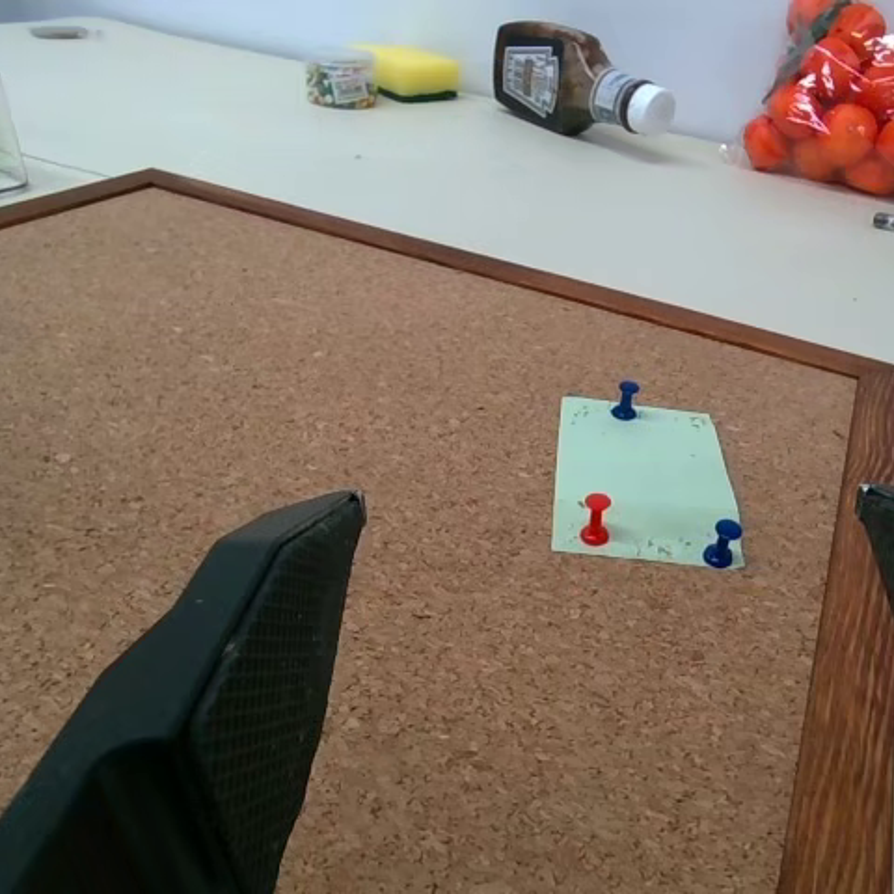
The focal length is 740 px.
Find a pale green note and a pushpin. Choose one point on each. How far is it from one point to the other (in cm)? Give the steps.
Pale green note: at (656, 464), depth ≈ 21.9 cm
Pushpin: at (719, 554), depth ≈ 18.6 cm
Offset across the image ≈ 2.4 cm
Depth offset = 21.9 - 18.6 = 3.3 cm
Distance = sqrt(offset across the image^2 + depth offset^2) = sqrt(2.4^2 + 3.3^2) = 4.1 cm
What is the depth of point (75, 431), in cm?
20.4
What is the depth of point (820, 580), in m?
0.19
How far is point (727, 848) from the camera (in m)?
0.13
